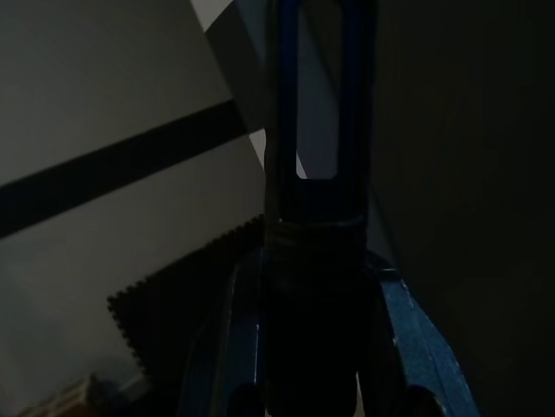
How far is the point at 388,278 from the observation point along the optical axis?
78 mm

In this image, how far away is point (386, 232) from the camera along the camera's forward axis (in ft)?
2.46

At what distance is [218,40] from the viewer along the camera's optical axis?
0.72m

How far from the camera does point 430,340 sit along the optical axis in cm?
6.8

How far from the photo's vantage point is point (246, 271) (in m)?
0.08

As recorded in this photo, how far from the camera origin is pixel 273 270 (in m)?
0.08

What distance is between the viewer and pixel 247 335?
6.6cm

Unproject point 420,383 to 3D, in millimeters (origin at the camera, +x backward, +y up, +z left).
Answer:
(-62, -27, -22)

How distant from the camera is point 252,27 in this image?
641 mm

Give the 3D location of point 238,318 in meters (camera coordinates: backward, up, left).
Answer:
(-0.068, -0.018, 0.007)

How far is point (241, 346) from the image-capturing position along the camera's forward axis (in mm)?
65

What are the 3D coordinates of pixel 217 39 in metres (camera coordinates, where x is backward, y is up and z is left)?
(-0.721, 0.305, 0.109)
